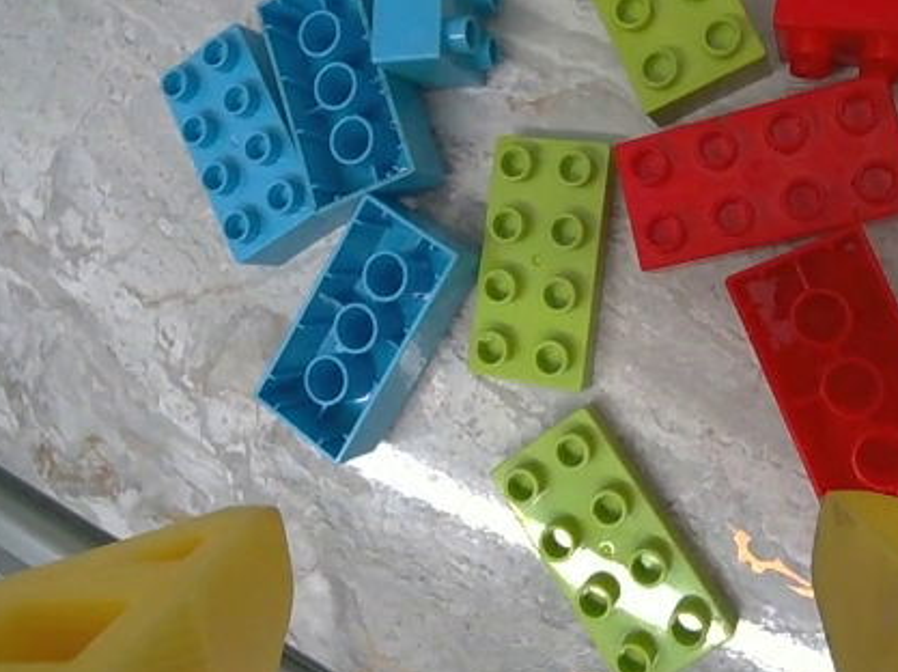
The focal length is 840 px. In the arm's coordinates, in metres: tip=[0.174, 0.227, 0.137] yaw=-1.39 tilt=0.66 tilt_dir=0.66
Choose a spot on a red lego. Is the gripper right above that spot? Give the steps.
Red lego: pixel (862, 403)
Spot straight below the gripper: (716, 422)
Error right in the image ≈ 0.034 m
Error up in the image ≈ 0.006 m
Image right, in the arm's axes = (cos(yaw), sin(yaw)) = (cos(-1.39), sin(-1.39)) = (0.180, -0.984)
Image up, in the arm's axes = (-sin(yaw), cos(yaw)) = (0.984, 0.180)
Move = error right × image right + error up × image up = 0.034 × (0.180, -0.984) + 0.006 × (0.984, 0.180) = (0.012, -0.032) m
New position = tip + move = (0.174, 0.227) + (0.012, -0.032) = (0.186, 0.195) m
Length of the move = √(0.012² + (-0.032)²) = 0.034 m
Lined up (within 0.02 m)? 0.034 ≥ 0.02, so no
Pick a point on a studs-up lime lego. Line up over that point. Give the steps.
Studs-up lime lego: pixel (651, 608)
Spot straight below the gripper: (716, 422)
Error right in the image ≈ -0.016 m
Error up in the image ≈ -0.044 m
Image right, in the arm's axes = (cos(yaw), sin(yaw)) = (cos(-1.39), sin(-1.39)) = (0.180, -0.984)
Image up, in the arm's axes = (-sin(yaw), cos(yaw)) = (0.984, 0.180)
Move = error right × image right + error up × image up = -0.016 × (0.180, -0.984) + (-0.044) × (0.984, 0.180) = (-0.046, 0.008) m
New position = tip + move = (0.174, 0.227) + (-0.046, 0.008) = (0.128, 0.235) m
Length of the move = √((-0.046)² + 0.008²) = 0.047 m
Lined up already (within 0.02 m)? 0.047 ≥ 0.02, so no
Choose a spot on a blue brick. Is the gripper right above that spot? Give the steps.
Blue brick: pixel (388, 296)
Spot straight below the gripper: (716, 422)
Error right in the image ≈ -0.078 m
Error up in the image ≈ 0.033 m
Image right, in the arm's axes = (cos(yaw), sin(yaw)) = (cos(-1.39), sin(-1.39)) = (0.180, -0.984)
Image up, in the arm's axes = (-sin(yaw), cos(yaw)) = (0.984, 0.180)
Move = error right × image right + error up × image up = -0.078 × (0.180, -0.984) + 0.033 × (0.984, 0.180) = (0.018, 0.083) m
New position = tip + move = (0.174, 0.227) + (0.018, 0.083) = (0.192, 0.310) m
Length of the move = √(0.018² + 0.083²) = 0.085 m
Lined up (within 0.02 m)? 0.085 ≥ 0.02, so no
